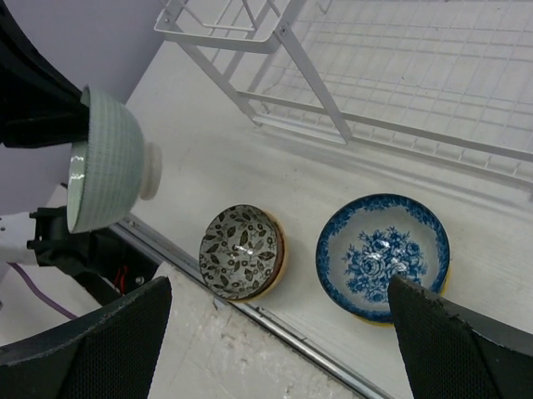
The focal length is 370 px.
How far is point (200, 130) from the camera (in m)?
0.64
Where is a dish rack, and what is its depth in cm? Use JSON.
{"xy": [460, 83], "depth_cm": 44.8}
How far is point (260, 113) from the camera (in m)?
0.54
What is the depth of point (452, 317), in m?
0.10
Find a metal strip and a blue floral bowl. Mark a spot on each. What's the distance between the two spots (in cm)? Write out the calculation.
Metal strip: pixel (132, 229), depth ≈ 63.5 cm
Blue floral bowl: pixel (383, 236), depth ≈ 36.4 cm
Difference across the image ≈ 36.4 cm
Depth difference = 63.5 − 36.4 = 27.1 cm
Distance = √(difference across the image² + depth difference²) = √(36.4² + 27.1²) = 45.4 cm
